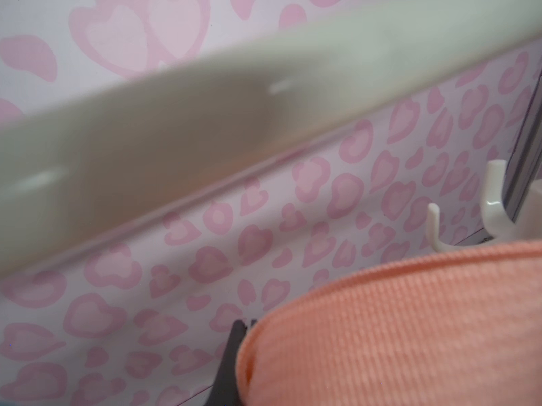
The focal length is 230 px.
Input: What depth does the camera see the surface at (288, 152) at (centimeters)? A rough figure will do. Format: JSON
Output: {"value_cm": 30}
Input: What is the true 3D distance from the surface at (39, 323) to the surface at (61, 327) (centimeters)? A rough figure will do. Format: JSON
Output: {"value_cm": 2}
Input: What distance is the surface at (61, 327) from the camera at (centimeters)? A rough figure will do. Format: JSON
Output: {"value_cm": 26}
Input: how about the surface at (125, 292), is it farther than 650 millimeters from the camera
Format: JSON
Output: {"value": false}
